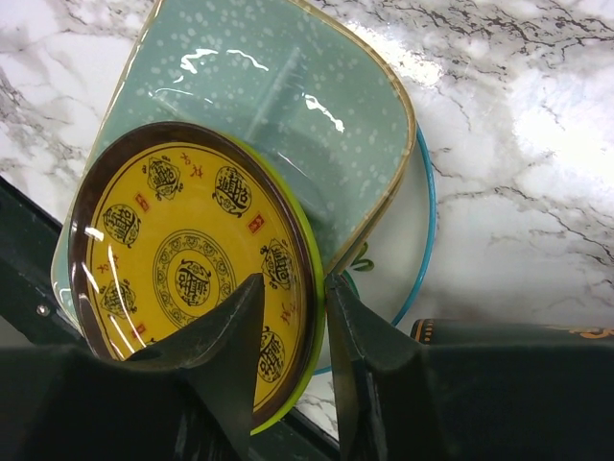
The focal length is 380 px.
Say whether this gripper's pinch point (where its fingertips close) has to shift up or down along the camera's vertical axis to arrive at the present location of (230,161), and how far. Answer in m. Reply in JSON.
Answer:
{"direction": "up", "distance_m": 0.050}

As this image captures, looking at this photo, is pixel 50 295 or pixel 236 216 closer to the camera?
pixel 236 216

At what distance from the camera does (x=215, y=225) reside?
179mm

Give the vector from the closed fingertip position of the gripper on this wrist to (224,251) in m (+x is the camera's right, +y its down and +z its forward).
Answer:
(-0.035, -0.011, 0.030)

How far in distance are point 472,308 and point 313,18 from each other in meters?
0.166

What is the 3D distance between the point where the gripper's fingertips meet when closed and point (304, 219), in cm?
2.5

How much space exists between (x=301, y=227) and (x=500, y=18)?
0.451 ft

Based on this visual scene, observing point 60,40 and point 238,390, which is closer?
point 238,390

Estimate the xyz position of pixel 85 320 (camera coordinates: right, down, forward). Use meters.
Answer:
(-0.127, 0.050, 0.211)

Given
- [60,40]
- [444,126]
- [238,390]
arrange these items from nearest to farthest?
1. [238,390]
2. [444,126]
3. [60,40]

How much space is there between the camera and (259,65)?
0.169m

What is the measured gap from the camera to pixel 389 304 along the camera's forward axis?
20.6 centimetres

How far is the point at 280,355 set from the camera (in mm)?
165

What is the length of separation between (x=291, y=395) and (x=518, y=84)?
17.7 centimetres

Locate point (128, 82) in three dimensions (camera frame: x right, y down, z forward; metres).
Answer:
(-0.088, -0.073, 0.182)

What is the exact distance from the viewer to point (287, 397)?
158 mm

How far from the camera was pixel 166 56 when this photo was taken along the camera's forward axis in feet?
0.576

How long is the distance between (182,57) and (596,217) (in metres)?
0.210

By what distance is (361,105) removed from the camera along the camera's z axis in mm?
154

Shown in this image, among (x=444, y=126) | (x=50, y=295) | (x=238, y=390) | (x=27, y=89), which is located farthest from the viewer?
(x=50, y=295)

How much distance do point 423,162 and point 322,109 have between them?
0.051 metres

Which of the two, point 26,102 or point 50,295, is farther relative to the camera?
point 50,295

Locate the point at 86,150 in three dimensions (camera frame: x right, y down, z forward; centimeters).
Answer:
(-17.1, -6.3, 28.6)

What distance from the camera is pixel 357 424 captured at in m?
0.062

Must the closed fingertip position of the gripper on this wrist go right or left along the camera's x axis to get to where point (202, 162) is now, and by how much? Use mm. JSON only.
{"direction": "left", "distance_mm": 43}

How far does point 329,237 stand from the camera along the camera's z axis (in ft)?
0.544

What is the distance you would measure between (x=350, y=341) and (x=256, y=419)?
109 mm
